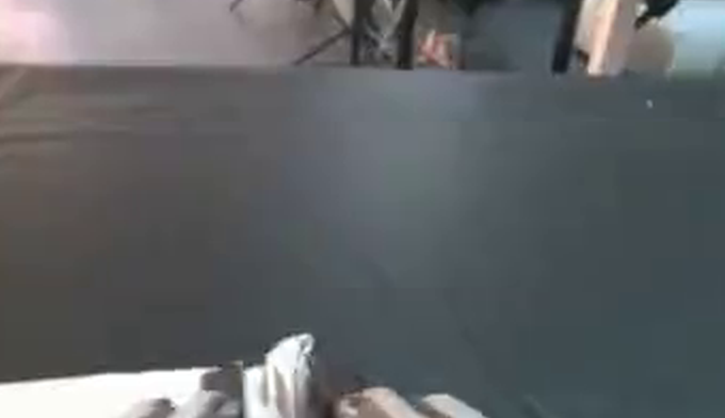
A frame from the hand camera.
**Now determine: the surface at column 613, row 186 or the surface at column 444, row 54, which is farther from the camera? Answer in a sentence.**
The surface at column 444, row 54 is farther.

**From the camera's point of view, is the surface at column 634, row 312 or the surface at column 694, row 148 farther away? Tell me briefly.**
The surface at column 694, row 148, by depth.

**In this picture, how far from the camera is the surface at column 713, row 312? Tell me briefly.**
Approximately 30.4 centimeters.

**Tell me the distance from the viewpoint to the surface at column 267, row 299. Tell me briefly.**
Depth: 28.4 centimeters.

**Find the distance between the surface at column 694, row 148 and the surface at column 267, row 299. Tell me briefly.**
Around 27.7 centimeters, point to point.

**Estimate how far from the lens the surface at column 468, row 41 is. Tell me briefly.**
Close to 309.5 centimeters.

**need distance the surface at column 468, row 41 to the surface at column 613, row 186
Tell me briefly.**
About 281.7 centimeters.

